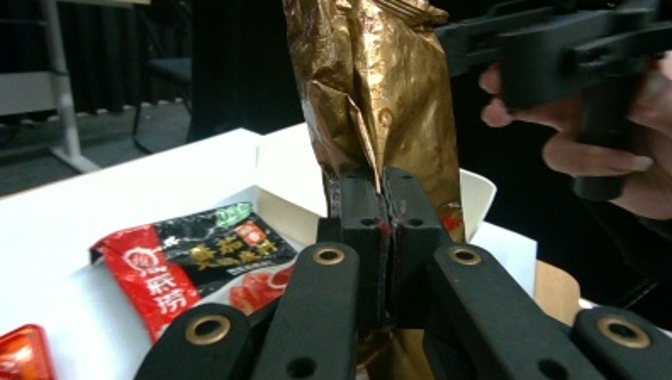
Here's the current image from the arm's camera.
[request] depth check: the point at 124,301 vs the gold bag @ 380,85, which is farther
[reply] The point at 124,301.
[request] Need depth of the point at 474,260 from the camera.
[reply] Roughly 7.2 cm.
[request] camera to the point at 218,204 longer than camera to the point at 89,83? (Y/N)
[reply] N.
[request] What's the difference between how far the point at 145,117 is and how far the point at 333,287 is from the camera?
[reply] Roughly 206.9 cm.
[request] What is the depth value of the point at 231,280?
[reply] Roughly 28.8 cm.
